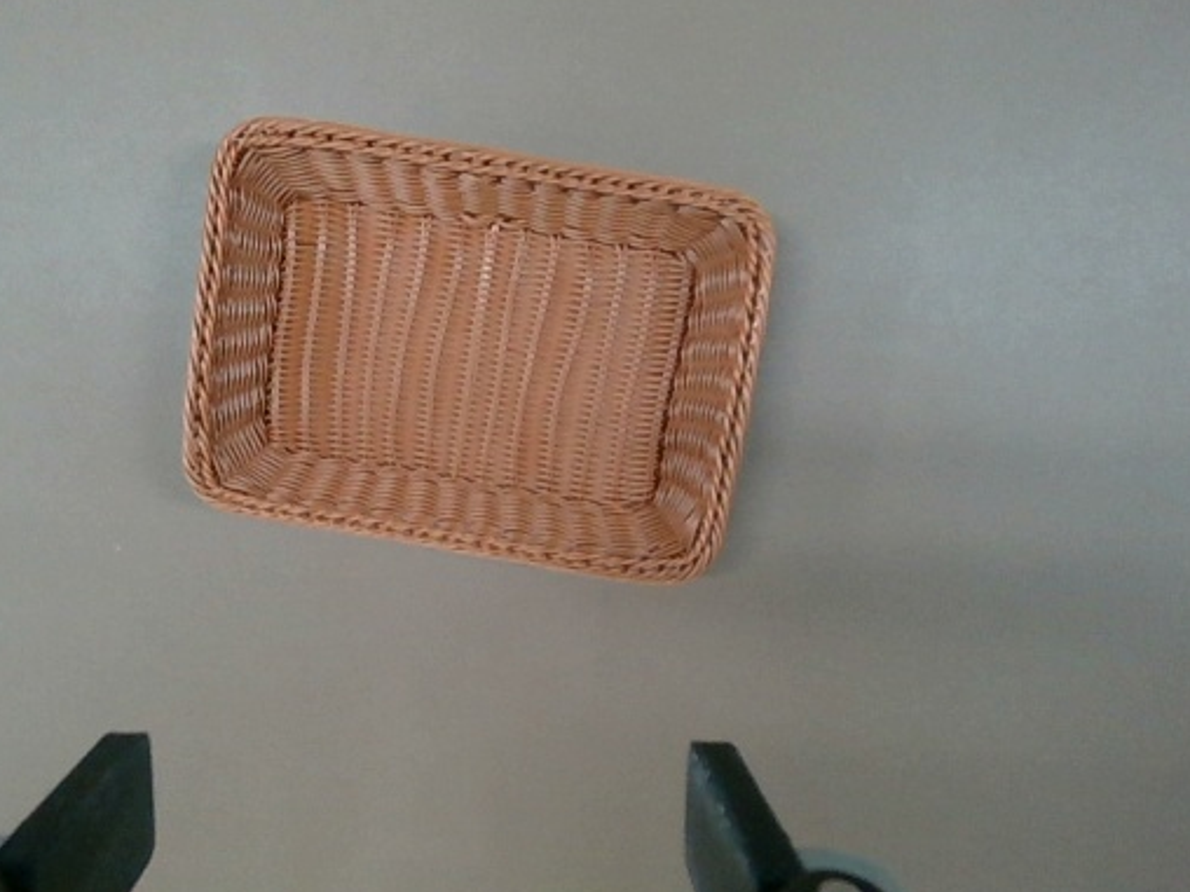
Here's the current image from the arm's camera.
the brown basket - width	34.3 centimetres.
